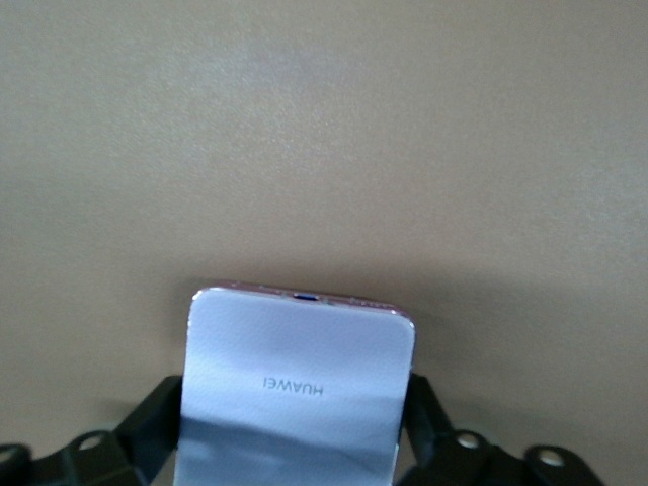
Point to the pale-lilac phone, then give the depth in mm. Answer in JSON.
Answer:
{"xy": [297, 391], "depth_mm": 126}

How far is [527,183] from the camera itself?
14.1cm

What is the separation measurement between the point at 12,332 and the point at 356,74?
0.16 m

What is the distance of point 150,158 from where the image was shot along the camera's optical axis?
5.44 inches

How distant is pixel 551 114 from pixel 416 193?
5.6 centimetres

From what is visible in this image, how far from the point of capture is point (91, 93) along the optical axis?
0.446 feet

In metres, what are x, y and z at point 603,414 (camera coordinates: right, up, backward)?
(0.107, -0.066, -0.150)

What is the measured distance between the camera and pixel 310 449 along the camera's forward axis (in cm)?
12.7

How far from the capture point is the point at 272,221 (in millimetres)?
141

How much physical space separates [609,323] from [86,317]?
0.20 meters

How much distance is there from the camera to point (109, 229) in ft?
0.46

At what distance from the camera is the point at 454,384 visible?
14.7 cm

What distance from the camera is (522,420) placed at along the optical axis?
0.15 m

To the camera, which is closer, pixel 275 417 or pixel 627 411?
pixel 275 417

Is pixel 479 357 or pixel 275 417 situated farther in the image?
pixel 479 357

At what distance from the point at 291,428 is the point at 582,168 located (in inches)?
5.40

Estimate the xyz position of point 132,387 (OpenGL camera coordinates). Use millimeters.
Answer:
(-73, -53, -145)
